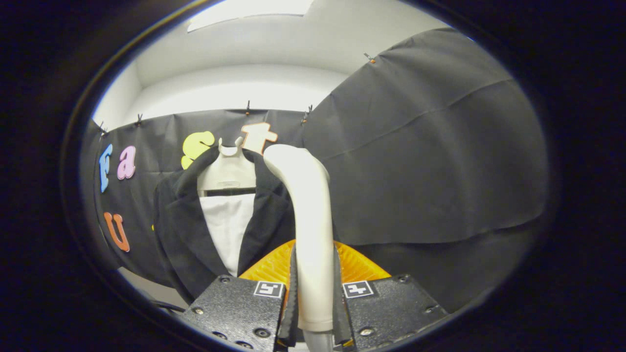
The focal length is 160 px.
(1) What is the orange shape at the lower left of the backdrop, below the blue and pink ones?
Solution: A letter U
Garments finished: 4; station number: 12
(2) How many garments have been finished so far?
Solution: 4 garments
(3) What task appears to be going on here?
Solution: Apparently steaming a jacket
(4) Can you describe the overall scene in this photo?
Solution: A gripper with black plates and orange-yellow parts holds a curved, off-white tool in front of a dark jacket with a white panel at its front. Behind it, black sheeting is clipped up with colorful letters on it, and a pale wall and ceiling show above.
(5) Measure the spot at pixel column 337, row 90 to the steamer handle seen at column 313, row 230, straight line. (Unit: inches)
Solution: 28.1 inches
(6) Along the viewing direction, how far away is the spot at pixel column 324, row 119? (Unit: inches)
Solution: 27.9 inches
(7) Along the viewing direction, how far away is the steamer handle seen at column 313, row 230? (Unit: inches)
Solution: 4.6 inches
